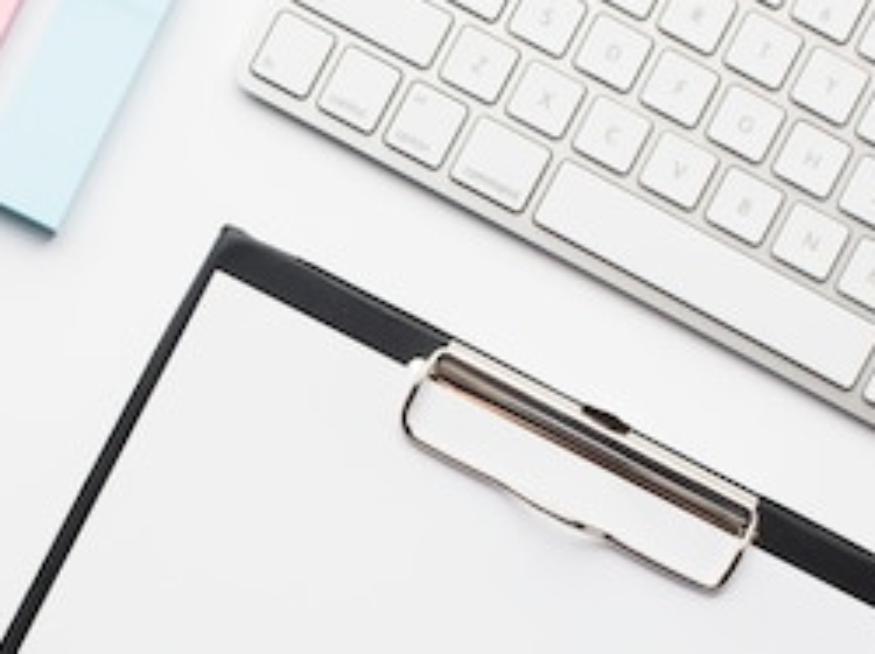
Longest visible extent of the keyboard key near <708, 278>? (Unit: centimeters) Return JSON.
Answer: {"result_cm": 9.2}
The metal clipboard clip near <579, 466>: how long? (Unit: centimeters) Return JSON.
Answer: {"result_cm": 9.4}
